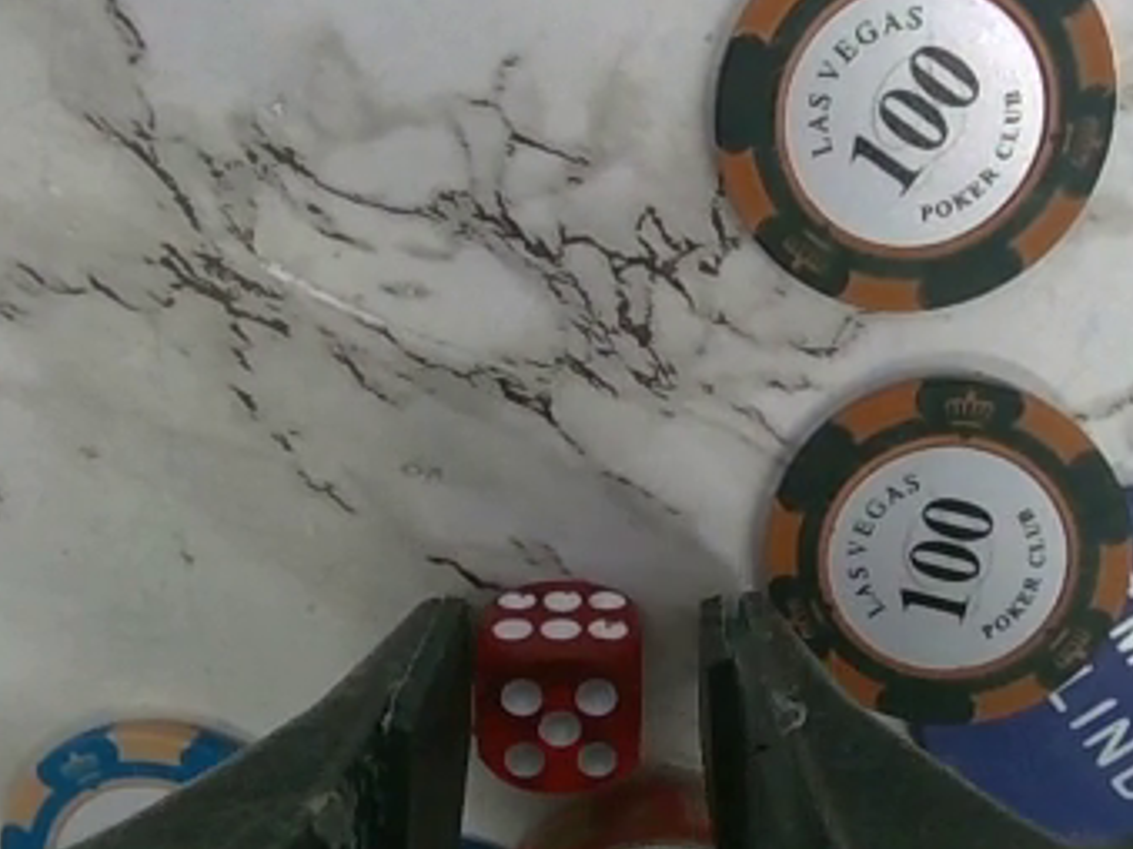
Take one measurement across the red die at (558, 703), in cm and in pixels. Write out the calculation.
Actual size ≈ 2.4 cm
Opposite edges: (558, 583), (558, 790)
Size in pixels = 790 − 583 = 207 px
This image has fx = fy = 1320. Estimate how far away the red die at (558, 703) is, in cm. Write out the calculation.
Depth = focal length × actual size / size in pixels = 1320 × 2.4 / 207 = 15.3 cm
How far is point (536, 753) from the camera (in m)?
0.148
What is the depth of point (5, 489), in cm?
14.5
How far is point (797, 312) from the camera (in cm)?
14.0
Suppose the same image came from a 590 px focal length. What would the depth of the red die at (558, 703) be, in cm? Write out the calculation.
Depth = focal length × actual size / size in pixels = 590 × 2.4 / 207 = 6.8 cm
